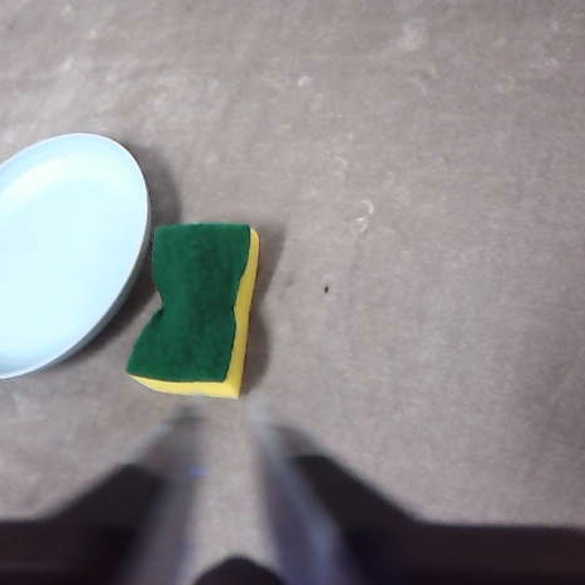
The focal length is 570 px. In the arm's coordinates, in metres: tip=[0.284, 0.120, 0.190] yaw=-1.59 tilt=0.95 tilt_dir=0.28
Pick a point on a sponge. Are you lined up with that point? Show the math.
Sponge: pixel (195, 305)
Going straight down, the gripper lands at: (363, 526)
Gap right in the picture ~ -0.057 m
Gap up in the picture ~ 0.091 m
Picture right, in the arm's axes = (cos(yaw), sin(yaw)) = (cos(-1.59), sin(-1.59)) = (-0.019, -1.000)
Picture up, in the arm's axes = (-sin(yaw), cos(yaw)) = (1.000, -0.019)
Move = gap right * picture right + gap up * picture up = -0.057 * (-0.019, -1.000) + 0.091 * (1.000, -0.019) = (0.092, 0.055) m
Target = tip + move = (0.284, 0.120) + (0.092, 0.055) = (0.376, 0.175) m
Distance to move = sqrt(0.092**2 + 0.055**2) = 0.107 m
Lined up (within 0.02 m)? 0.107 >= 0.02, so no
